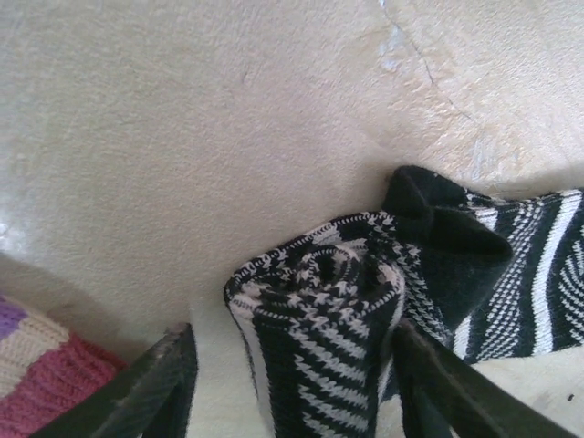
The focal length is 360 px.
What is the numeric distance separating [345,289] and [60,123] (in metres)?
0.069

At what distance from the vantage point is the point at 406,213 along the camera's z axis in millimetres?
105

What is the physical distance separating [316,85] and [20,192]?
0.071 m

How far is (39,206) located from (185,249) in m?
0.033

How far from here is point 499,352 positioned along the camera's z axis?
152 millimetres

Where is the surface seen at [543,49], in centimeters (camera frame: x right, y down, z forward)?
(8.5, -5.5, 11.7)

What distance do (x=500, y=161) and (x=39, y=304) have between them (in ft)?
0.489

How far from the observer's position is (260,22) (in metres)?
0.080

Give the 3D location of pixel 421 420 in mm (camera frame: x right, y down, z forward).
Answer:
(29, 45, 78)

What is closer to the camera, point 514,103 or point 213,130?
point 213,130

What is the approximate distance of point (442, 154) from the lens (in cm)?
11.6

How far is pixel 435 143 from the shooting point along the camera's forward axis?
0.113 metres

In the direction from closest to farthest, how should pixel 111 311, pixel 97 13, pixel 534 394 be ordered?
pixel 97 13 → pixel 111 311 → pixel 534 394

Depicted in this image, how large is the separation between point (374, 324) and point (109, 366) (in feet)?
0.211

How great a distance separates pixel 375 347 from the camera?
81 mm

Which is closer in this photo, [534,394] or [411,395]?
[411,395]

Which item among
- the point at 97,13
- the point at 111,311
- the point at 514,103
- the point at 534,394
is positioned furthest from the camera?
the point at 534,394

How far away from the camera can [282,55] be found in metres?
0.084

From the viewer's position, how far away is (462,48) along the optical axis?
0.104 meters

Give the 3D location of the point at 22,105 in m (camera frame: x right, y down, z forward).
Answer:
(-0.051, -0.022, 0.068)

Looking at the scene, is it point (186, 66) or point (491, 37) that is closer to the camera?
point (186, 66)

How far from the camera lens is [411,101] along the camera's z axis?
104 mm

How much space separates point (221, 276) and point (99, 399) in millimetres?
44
